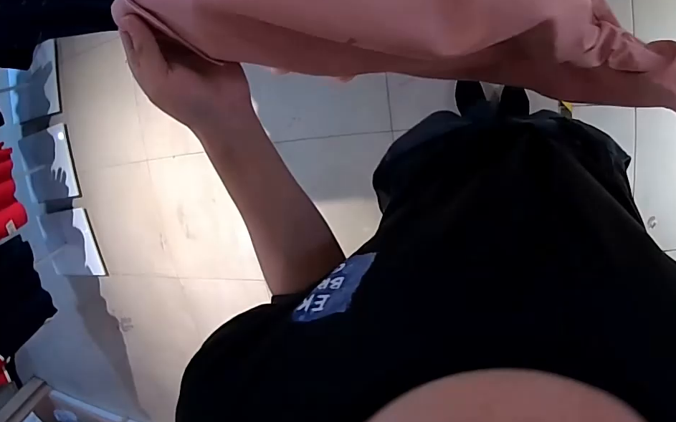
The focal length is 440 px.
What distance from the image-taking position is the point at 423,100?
4.492 feet

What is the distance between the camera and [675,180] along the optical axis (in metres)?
1.20

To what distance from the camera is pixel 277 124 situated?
5.000ft

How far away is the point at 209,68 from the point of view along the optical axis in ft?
1.11

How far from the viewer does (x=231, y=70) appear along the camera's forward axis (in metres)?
0.35

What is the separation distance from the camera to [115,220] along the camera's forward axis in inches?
73.60

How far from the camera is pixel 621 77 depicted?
16.06 inches

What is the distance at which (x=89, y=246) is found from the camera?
1.93 m

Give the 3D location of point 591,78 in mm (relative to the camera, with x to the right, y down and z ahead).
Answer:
(289, -159, 438)

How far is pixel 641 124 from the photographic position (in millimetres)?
1156

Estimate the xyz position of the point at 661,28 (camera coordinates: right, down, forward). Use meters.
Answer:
(1.054, -0.637, 1.102)
